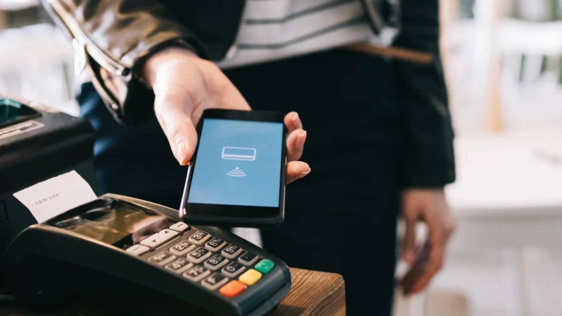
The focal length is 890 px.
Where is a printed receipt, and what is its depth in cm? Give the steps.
Pixel: (56, 196)
Endpoints: (23, 204), (91, 187)
Size in the image = √((91 - 23)² + (204 - 187)²) = 70 px
True size ≈ 5.3 cm
Depth = focal length × true size / size in the image = 890 × 5.3 / 70 = 67.4 cm
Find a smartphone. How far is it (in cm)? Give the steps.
Pixel: (237, 171)
Endpoints: (221, 226), (254, 111)
Size in the image = √((254 - 221)² + (226 - 111)²) = 120 px
True size ≈ 9.1 cm
Depth = focal length × true size / size in the image = 890 × 9.1 / 120 = 67.5 cm
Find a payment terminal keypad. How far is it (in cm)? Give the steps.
Pixel: (204, 259)
Endpoints: (132, 245), (265, 276)
Size in the image = √((265 - 132)² + (276 - 245)²) = 137 px
True size ≈ 9.2 cm
Depth = focal length × true size / size in the image = 890 × 9.2 / 137 = 59.8 cm
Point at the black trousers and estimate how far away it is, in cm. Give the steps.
Pixel: (332, 151)
Endpoints: (80, 108), (399, 192)
Size in the image = √((399 - 80)² + (192 - 108)²) = 330 px
True size ≈ 37.8 cm
Depth = focal length × true size / size in the image = 890 × 37.8 / 330 = 101.9 cm
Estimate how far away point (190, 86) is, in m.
0.743
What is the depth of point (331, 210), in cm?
101.8
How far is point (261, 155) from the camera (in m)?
0.694
